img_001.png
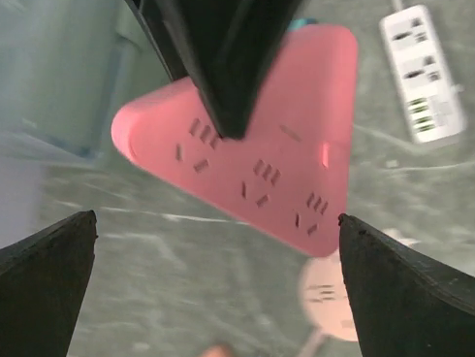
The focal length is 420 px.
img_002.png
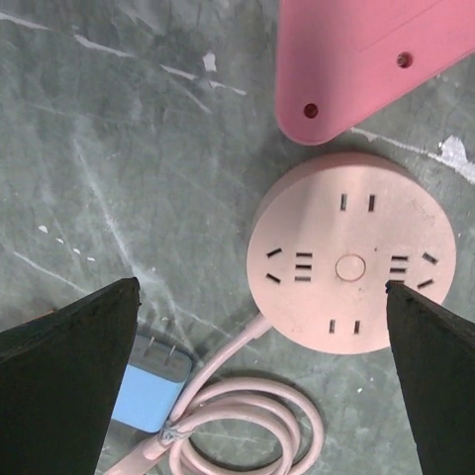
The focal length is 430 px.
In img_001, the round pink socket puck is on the right.
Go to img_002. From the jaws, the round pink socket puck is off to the right as seen in the photo.
